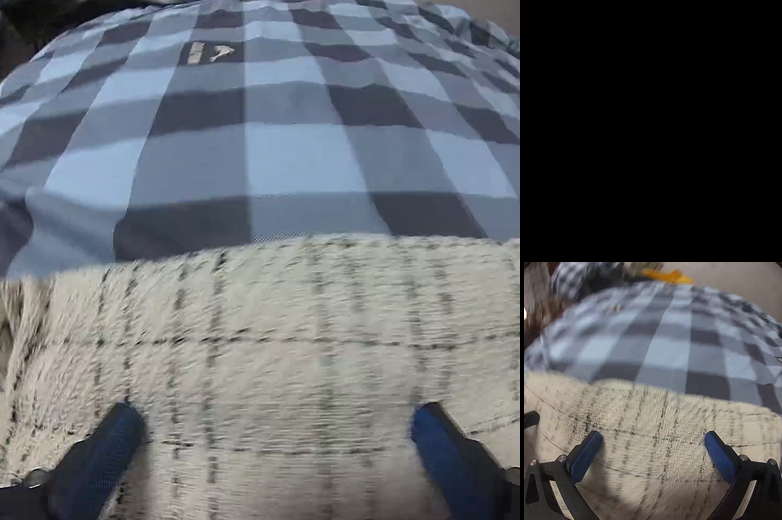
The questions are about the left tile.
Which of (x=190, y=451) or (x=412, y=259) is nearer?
(x=190, y=451)

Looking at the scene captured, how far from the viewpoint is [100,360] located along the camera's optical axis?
11.6 centimetres

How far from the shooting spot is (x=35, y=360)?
11.7cm

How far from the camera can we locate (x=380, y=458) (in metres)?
0.095

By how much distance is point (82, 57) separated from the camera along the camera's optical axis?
0.326 metres

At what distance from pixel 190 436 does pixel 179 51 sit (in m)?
0.364

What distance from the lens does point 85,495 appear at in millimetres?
59

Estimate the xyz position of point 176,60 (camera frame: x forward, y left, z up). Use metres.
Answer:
(0.294, 0.087, 0.210)

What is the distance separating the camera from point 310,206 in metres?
0.181

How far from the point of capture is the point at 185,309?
123 mm

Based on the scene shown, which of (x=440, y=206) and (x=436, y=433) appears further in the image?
(x=440, y=206)

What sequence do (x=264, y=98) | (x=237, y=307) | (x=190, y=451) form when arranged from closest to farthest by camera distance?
1. (x=190, y=451)
2. (x=237, y=307)
3. (x=264, y=98)

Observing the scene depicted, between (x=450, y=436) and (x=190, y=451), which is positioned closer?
(x=450, y=436)

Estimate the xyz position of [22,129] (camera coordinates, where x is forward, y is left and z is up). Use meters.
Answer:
(0.234, 0.218, 0.130)

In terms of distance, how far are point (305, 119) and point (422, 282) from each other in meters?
0.159

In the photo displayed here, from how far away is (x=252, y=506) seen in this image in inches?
3.50

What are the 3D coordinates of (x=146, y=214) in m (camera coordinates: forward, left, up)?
(0.174, 0.062, 0.026)

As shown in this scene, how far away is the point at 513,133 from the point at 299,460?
382 millimetres

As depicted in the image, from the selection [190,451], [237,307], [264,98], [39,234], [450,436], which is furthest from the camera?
[264,98]

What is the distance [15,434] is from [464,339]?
19.5cm

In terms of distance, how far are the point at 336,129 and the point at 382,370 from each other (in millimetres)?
178

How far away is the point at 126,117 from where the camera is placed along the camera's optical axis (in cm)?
23.1

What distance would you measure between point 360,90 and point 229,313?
24.9 centimetres
